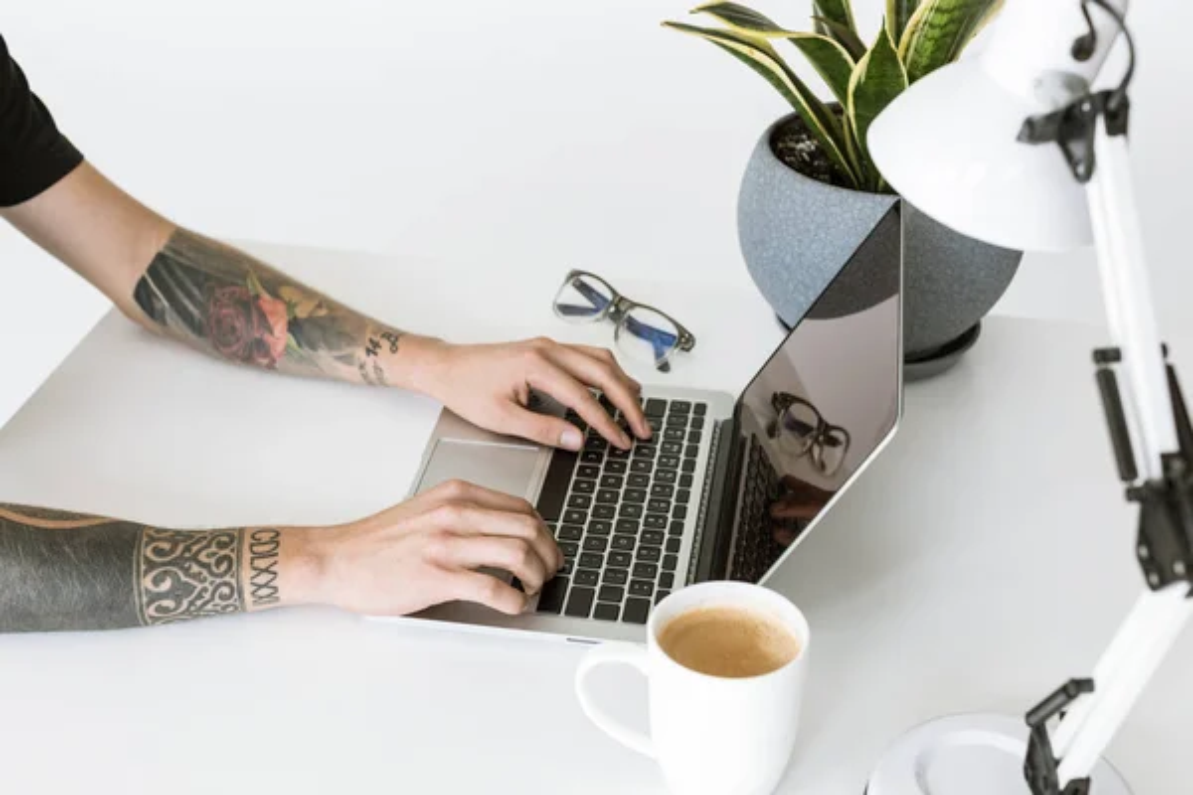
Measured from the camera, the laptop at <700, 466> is 1.74 m away.
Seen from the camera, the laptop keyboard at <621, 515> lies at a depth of 1.68 m.
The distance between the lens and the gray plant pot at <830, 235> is 1.78 m.
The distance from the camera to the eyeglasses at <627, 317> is 1.93 m.
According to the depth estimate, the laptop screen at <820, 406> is 1.68 m from the camera.
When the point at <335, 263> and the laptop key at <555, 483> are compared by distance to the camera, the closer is the laptop key at <555, 483>.
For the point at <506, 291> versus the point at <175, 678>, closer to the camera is the point at <175, 678>.
